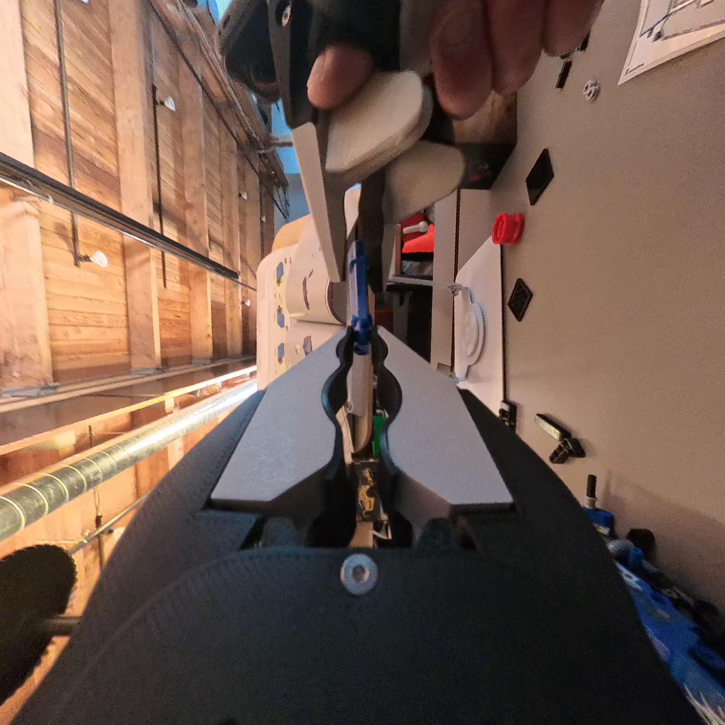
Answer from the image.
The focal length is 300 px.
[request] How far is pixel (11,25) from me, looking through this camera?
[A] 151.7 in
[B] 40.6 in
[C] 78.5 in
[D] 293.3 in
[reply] [C]
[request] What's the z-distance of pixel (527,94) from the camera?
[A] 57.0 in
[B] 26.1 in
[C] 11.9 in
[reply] [C]
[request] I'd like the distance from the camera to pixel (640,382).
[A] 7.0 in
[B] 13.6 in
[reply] [A]
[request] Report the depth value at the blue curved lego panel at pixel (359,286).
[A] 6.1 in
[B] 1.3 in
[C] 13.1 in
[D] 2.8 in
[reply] [A]
